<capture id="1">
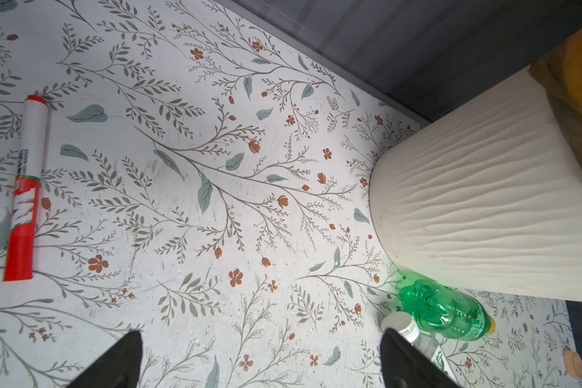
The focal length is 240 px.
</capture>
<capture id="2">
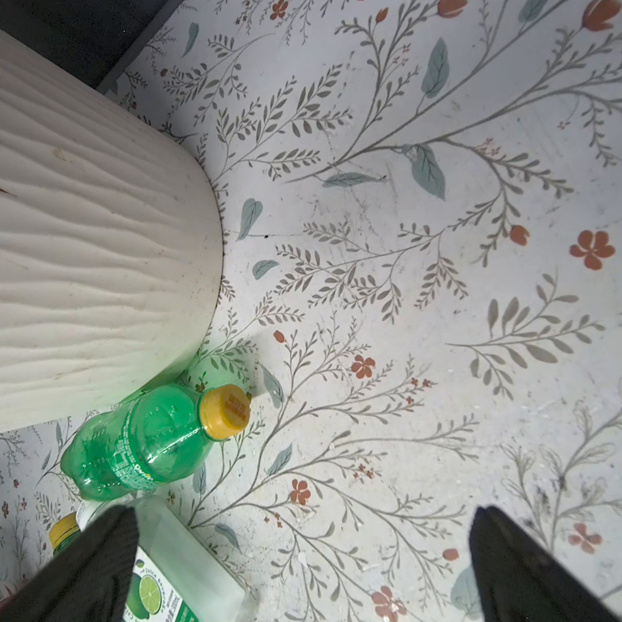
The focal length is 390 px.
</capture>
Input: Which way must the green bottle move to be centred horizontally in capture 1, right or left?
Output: left
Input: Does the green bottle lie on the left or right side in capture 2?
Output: left
